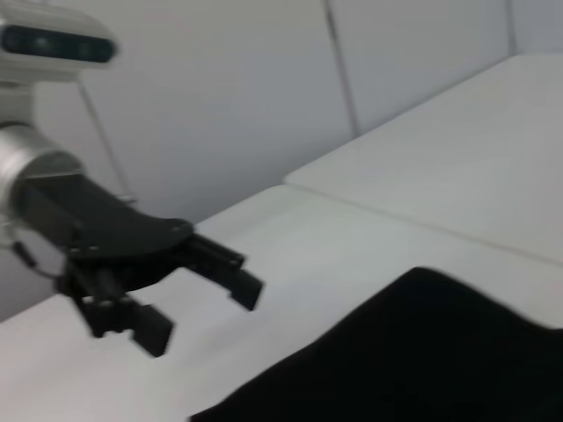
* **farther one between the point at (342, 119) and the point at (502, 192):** point at (342, 119)
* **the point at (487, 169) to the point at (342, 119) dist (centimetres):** 30.4
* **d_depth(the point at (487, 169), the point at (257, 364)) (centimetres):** 19.6
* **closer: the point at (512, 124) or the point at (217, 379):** point at (217, 379)
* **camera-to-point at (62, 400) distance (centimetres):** 47.4
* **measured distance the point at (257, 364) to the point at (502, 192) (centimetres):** 32.4
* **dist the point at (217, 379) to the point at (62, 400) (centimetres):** 14.9
